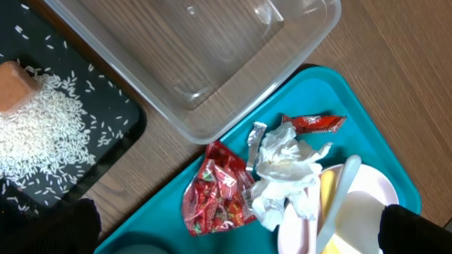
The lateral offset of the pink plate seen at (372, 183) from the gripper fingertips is 18.2 centimetres right.
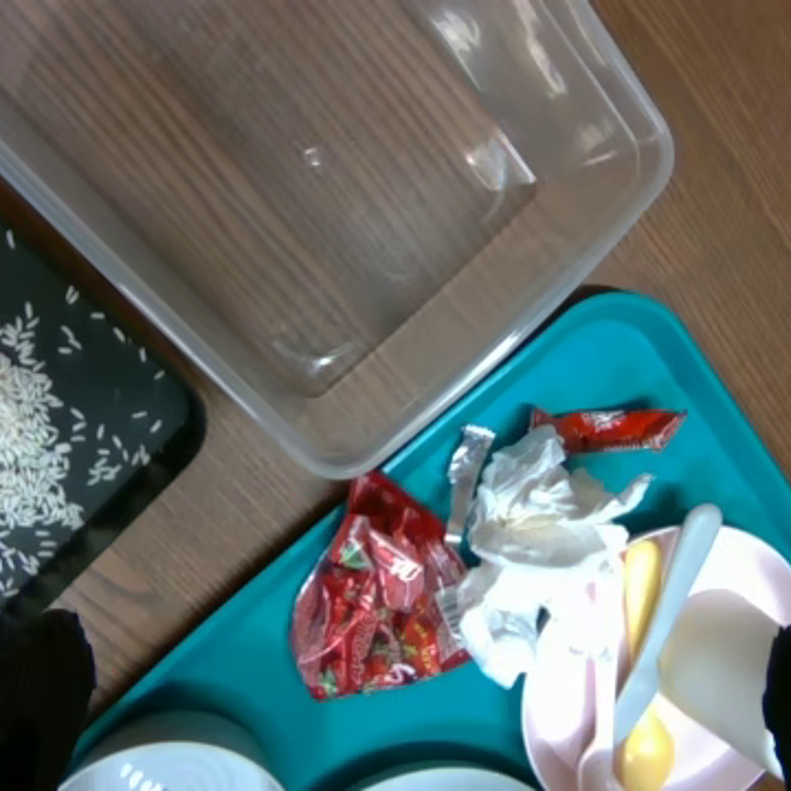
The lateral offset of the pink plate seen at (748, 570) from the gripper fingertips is 18.1 centimetres right.
